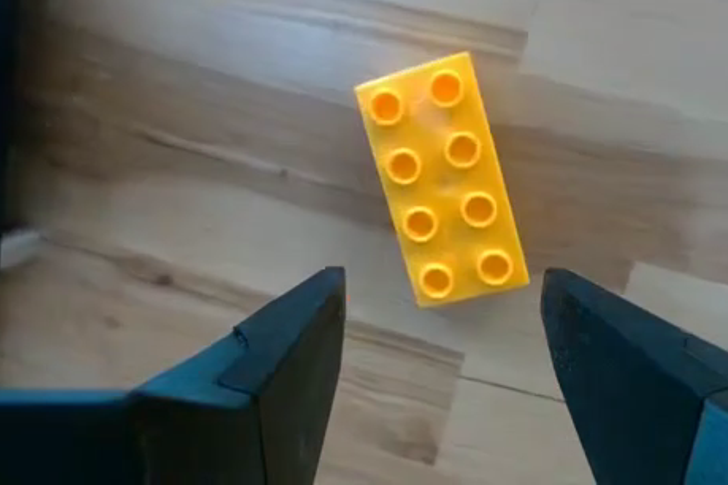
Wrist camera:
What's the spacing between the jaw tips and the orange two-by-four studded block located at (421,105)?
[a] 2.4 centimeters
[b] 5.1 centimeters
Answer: b
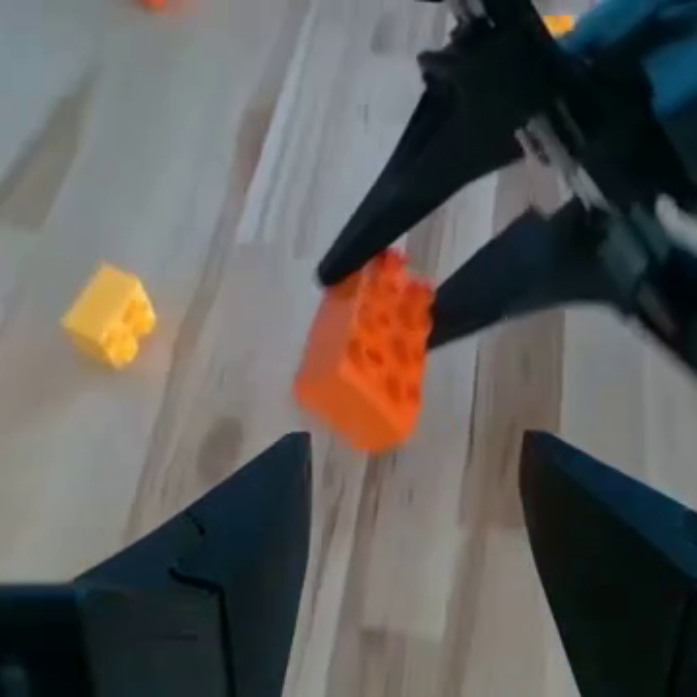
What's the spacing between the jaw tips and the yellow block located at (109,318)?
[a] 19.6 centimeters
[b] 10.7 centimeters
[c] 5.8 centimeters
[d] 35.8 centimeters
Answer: a
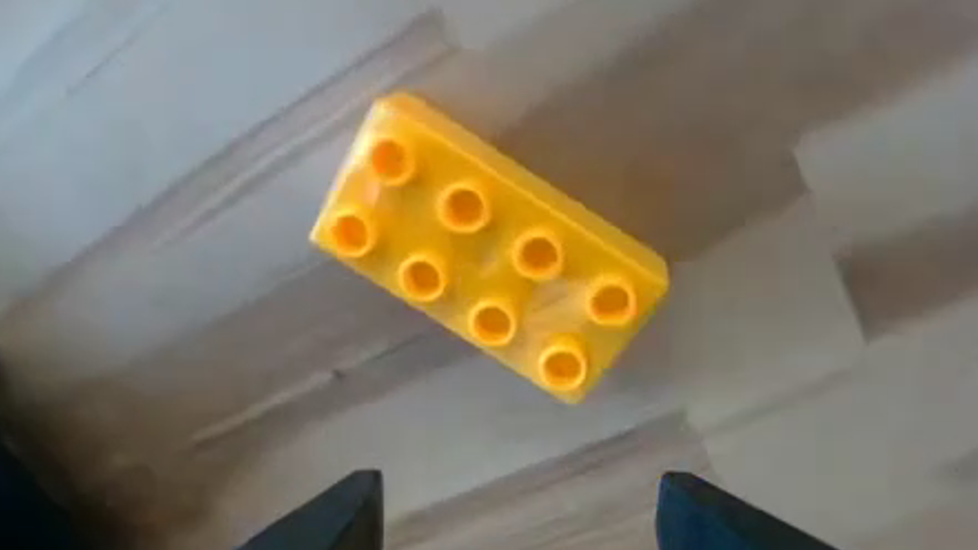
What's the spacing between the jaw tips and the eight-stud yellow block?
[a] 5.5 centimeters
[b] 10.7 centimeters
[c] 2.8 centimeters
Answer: a
